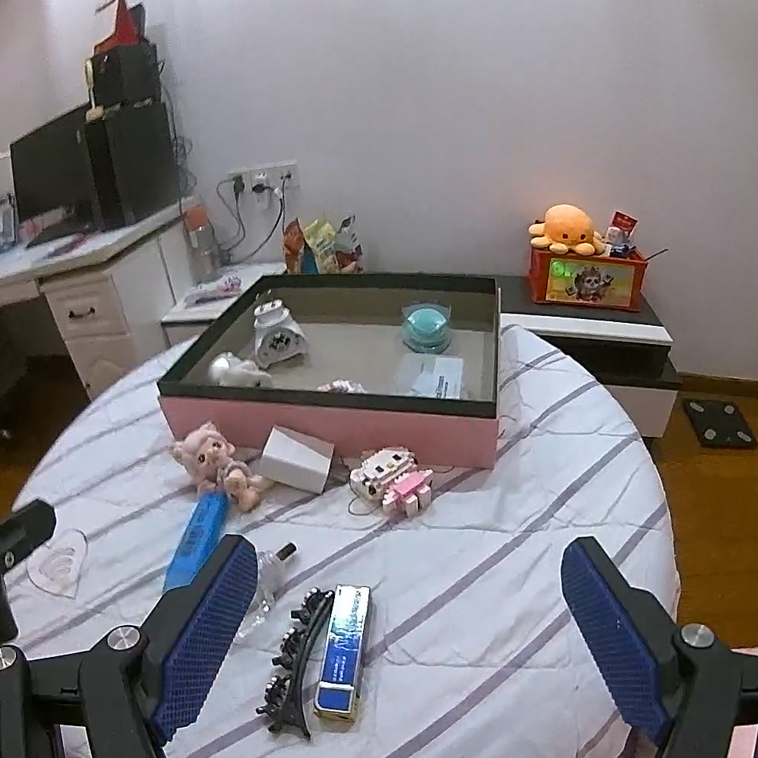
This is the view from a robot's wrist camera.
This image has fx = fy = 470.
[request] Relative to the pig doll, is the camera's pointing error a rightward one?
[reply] Yes.
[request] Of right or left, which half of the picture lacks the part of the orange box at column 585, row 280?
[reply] Left.
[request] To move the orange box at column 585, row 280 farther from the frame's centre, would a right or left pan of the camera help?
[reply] Left.
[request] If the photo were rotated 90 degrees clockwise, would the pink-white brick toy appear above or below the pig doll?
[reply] Below.
